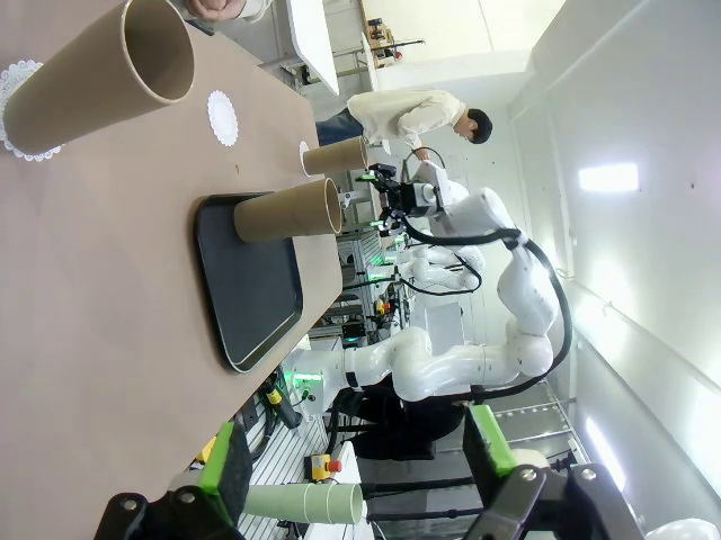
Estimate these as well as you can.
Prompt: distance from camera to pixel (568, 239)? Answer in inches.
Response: 151.4 inches

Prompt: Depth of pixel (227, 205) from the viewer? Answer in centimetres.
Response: 60.3 centimetres

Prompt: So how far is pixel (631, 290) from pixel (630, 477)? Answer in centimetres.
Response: 164.3 centimetres

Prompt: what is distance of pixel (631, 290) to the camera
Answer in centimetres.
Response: 272.3 centimetres

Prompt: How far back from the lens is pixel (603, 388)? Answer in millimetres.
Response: 3313 millimetres

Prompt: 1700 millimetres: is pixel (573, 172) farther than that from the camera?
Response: yes

